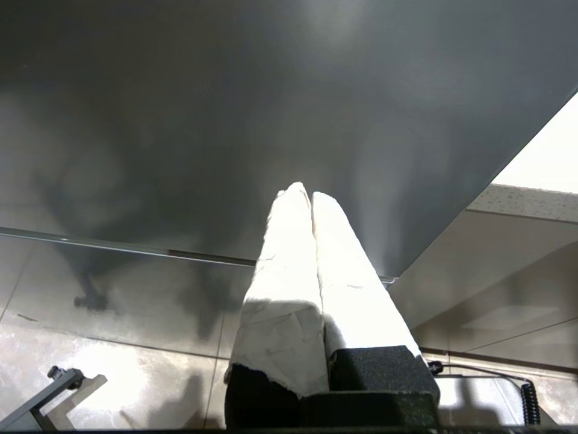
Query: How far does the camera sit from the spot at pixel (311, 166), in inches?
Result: 9.3 in
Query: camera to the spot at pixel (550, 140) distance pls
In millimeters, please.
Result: 302 mm
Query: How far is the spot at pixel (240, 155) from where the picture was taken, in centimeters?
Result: 23.6 cm
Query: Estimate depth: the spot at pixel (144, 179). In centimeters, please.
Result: 27.1 cm
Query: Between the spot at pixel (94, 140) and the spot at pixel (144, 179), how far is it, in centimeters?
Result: 4.4 cm
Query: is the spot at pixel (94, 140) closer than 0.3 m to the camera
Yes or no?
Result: Yes
